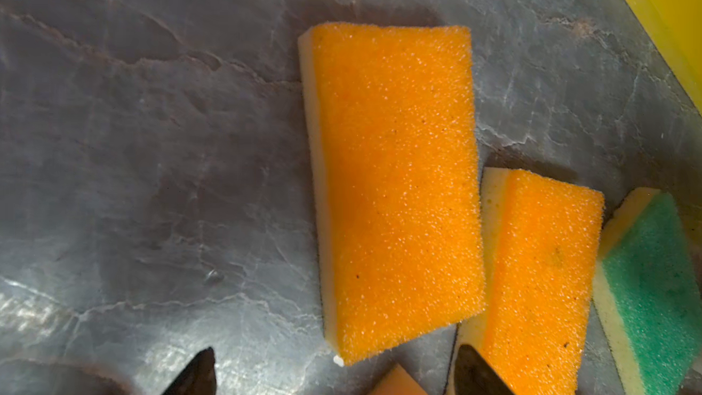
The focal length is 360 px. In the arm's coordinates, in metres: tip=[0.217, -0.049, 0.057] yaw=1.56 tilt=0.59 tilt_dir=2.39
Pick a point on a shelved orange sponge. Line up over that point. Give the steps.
Shelved orange sponge: at (387, 78)
Where the gripper would land: (277, 296)
Gap right in the image ~ 0.037 m
Gap up in the image ~ 0.078 m
Image right, in the arm's axes = (cos(yaw), sin(yaw)) = (cos(1.56), sin(1.56)) = (0.011, 1.000)
Image up, in the arm's axes = (-sin(yaw), cos(yaw)) = (-1.000, 0.011)
Move = gap right * image right + gap up * image up = 0.037 * (0.011, 1.000) + 0.078 * (-1.000, 0.011) = (-0.078, 0.038) m
Target = tip + move = (0.217, -0.049) + (-0.078, 0.038) = (0.139, -0.011) m
Length of the move = sqrt((-0.078)**2 + 0.038**2) = 0.087 m
Lined up before the move (within 0.02 m)? 0.087 >= 0.02, so no
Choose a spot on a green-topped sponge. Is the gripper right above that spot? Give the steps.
Green-topped sponge: at (650, 307)
Where the gripper would land: (277, 296)
Gap right in the image ~ 0.228 m
Gap up in the image ~ -0.038 m
Image right, in the arm's axes = (cos(yaw), sin(yaw)) = (cos(1.56), sin(1.56)) = (0.011, 1.000)
Image up, in the arm's axes = (-sin(yaw), cos(yaw)) = (-1.000, 0.011)
Move = gap right * image right + gap up * image up = 0.228 * (0.011, 1.000) + (-0.038) * (-1.000, 0.011) = (0.041, 0.228) m
Target = tip + move = (0.217, -0.049) + (0.041, 0.228) = (0.258, 0.179) m
Length of the move = sqrt(0.041**2 + 0.228**2) = 0.232 m
Lined up (within 0.02 m)? 0.232 >= 0.02, so no
